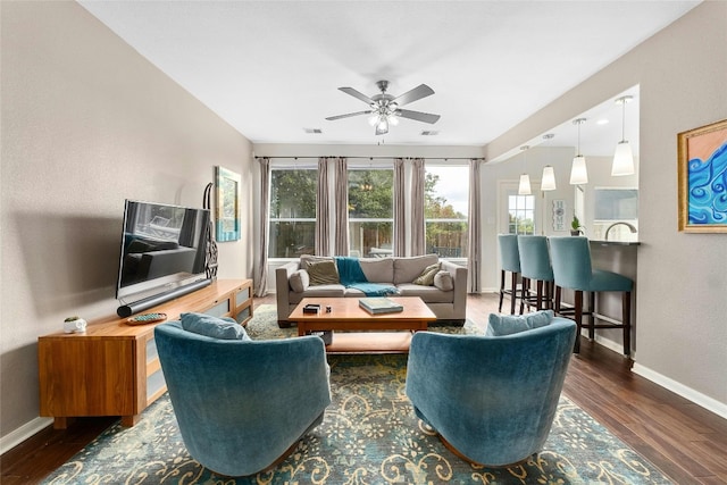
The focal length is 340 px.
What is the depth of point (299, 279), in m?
3.98
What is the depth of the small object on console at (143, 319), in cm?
231.1
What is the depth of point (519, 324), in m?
1.56
